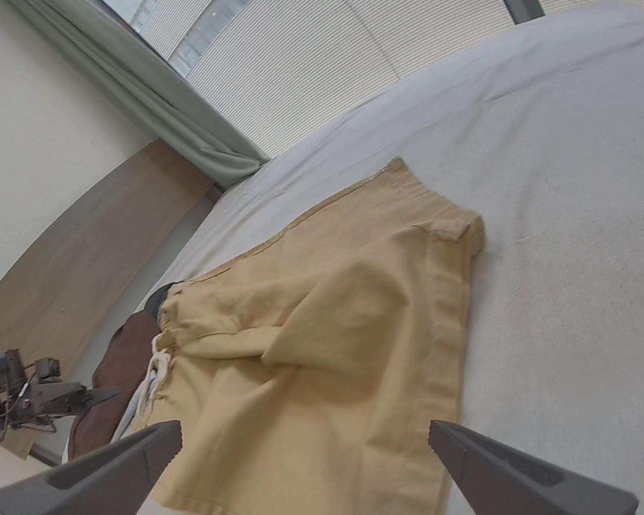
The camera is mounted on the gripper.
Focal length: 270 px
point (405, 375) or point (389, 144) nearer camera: point (405, 375)
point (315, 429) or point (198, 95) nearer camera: point (315, 429)
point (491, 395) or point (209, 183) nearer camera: point (491, 395)
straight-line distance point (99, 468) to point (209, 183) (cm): 148.6
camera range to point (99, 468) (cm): 4.0
